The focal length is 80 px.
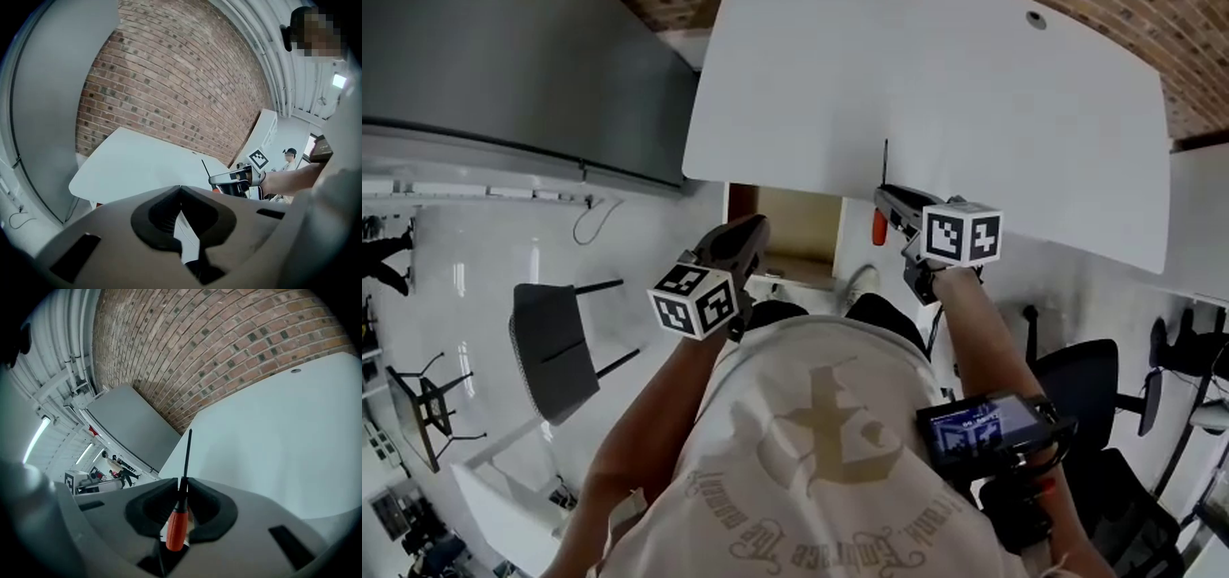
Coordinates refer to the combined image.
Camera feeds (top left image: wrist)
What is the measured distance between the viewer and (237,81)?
79.6cm

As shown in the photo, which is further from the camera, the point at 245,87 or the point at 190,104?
the point at 245,87

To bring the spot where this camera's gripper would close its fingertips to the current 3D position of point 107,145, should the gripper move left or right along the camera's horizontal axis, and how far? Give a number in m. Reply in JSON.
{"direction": "left", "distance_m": 0.365}

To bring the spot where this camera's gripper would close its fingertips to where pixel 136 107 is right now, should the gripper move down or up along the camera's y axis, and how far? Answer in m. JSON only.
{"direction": "up", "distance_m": 0.351}

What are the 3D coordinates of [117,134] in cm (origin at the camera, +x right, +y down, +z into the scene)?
(-41.2, -6.6, 48.0)

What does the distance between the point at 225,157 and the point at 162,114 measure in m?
1.25

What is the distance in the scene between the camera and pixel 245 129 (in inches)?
49.77

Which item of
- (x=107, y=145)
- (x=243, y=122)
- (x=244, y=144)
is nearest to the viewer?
(x=107, y=145)

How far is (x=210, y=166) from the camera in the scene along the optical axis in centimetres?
77.5

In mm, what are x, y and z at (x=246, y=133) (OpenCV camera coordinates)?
(1208, -205, 1323)

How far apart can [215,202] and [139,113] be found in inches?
28.91

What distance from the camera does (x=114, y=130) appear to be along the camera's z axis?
1.961ft

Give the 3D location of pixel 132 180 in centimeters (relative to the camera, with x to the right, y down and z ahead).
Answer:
(-17.1, 12.8, 26.9)

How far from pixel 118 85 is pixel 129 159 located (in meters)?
0.56

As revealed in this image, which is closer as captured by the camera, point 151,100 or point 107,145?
point 107,145

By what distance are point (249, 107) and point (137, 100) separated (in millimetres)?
1507

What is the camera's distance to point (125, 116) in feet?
1.94

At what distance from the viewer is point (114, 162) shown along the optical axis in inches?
11.27

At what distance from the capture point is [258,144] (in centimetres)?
113.1

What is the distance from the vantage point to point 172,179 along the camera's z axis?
0.38 meters

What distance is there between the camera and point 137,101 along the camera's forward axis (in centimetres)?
57.8

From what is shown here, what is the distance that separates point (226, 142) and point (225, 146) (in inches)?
2.89

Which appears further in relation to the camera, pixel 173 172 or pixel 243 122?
pixel 243 122

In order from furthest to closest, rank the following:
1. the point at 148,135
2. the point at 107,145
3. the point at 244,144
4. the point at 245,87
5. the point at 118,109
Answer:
the point at 244,144 → the point at 245,87 → the point at 148,135 → the point at 118,109 → the point at 107,145

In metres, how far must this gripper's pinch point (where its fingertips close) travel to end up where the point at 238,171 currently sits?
0.19

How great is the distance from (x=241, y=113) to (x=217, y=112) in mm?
509

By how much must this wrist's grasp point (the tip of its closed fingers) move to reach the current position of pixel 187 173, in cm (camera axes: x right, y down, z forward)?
(2.9, 11.8, 36.9)
